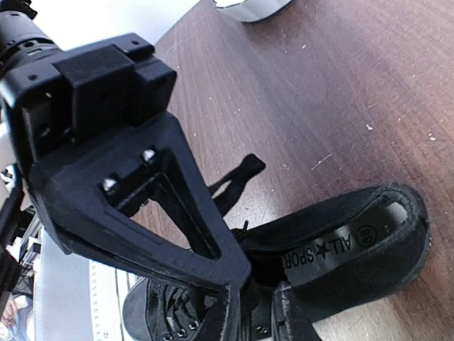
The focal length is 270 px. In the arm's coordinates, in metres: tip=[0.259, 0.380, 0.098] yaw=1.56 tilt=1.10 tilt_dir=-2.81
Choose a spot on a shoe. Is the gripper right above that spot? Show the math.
Shoe: at (352, 249)
Spot straight below the gripper: (329, 293)
Gap right in the image ≈ 0.024 m
Gap up in the image ≈ 0.023 m
Image right, in the arm's axes = (cos(yaw), sin(yaw)) = (cos(1.56), sin(1.56)) = (0.011, 1.000)
Image up, in the arm's axes = (-sin(yaw), cos(yaw)) = (-1.000, 0.011)
Move = gap right × image right + gap up × image up = 0.024 × (0.011, 1.000) + 0.023 × (-1.000, 0.011) = (-0.023, 0.024) m
Target = tip + move = (0.259, 0.380) + (-0.023, 0.024) = (0.236, 0.404) m
Length of the move = √((-0.023)² + 0.024²) = 0.033 m
Lined up (within 0.02 m)? 0.033 ≥ 0.02, so no
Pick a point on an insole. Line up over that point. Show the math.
Insole: at (311, 261)
Spot straight below the gripper: (329, 293)
Gap right in the image ≈ -0.003 m
Gap up in the image ≈ 0.021 m
Image right, in the arm's axes = (cos(yaw), sin(yaw)) = (cos(1.56), sin(1.56)) = (0.011, 1.000)
Image up, in the arm's axes = (-sin(yaw), cos(yaw)) = (-1.000, 0.011)
Move = gap right × image right + gap up × image up = -0.003 × (0.011, 1.000) + 0.021 × (-1.000, 0.011) = (-0.021, -0.003) m
Target = tip + move = (0.259, 0.380) + (-0.021, -0.003) = (0.238, 0.377) m
Length of the move = √((-0.021)² + (-0.003)²) = 0.021 m
Lined up before the move (within 0.02 m)? 0.021 ≥ 0.02, so no
